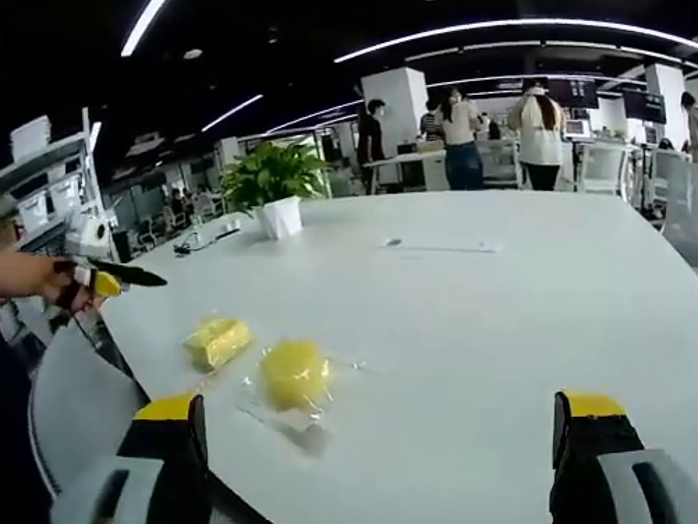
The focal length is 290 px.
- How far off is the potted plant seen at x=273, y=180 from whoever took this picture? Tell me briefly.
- The depth of the potted plant seen at x=273, y=180 is 867 millimetres.
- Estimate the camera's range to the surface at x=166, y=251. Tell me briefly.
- The surface at x=166, y=251 has a depth from the camera of 1369 millimetres.
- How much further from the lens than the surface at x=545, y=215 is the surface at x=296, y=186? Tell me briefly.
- With the surface at x=545, y=215 set to zero depth, the surface at x=296, y=186 sits at 224 millimetres.
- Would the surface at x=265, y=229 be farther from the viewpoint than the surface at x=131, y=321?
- Yes
